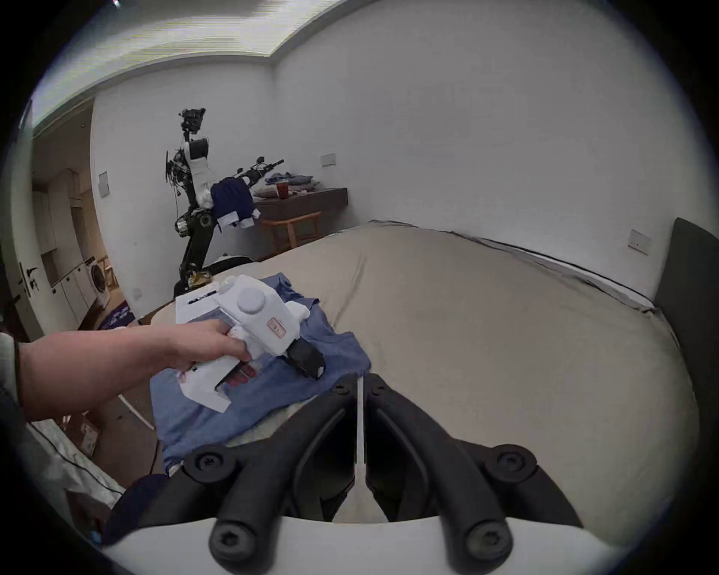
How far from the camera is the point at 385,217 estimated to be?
148.6cm

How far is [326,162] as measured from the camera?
62.33 inches

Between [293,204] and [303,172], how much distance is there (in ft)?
2.531

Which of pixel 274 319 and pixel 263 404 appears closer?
pixel 274 319

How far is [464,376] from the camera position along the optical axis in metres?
0.357

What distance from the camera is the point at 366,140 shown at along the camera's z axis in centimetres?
126.9

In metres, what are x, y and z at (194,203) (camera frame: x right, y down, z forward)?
(-1.095, -0.560, 1.067)

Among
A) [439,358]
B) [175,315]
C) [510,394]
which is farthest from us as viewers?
[175,315]

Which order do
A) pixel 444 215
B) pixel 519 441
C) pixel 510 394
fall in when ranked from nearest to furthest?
pixel 519 441, pixel 510 394, pixel 444 215

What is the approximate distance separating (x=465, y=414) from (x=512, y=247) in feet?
3.357

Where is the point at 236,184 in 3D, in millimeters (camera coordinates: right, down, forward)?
(-726, -611, 1025)

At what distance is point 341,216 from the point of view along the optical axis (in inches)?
69.25

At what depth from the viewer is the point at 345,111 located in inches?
48.69

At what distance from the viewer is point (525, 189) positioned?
799mm

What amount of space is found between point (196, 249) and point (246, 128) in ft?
4.556

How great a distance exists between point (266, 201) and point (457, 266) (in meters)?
1.249

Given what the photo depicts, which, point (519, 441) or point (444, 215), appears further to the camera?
point (444, 215)

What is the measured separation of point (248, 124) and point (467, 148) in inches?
78.70

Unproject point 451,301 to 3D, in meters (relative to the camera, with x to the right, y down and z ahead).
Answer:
(0.262, 0.039, 0.573)

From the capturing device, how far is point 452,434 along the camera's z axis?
0.262 meters

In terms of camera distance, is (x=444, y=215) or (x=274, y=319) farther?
(x=444, y=215)

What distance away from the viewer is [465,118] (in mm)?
816

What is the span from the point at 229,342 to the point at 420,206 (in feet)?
4.297
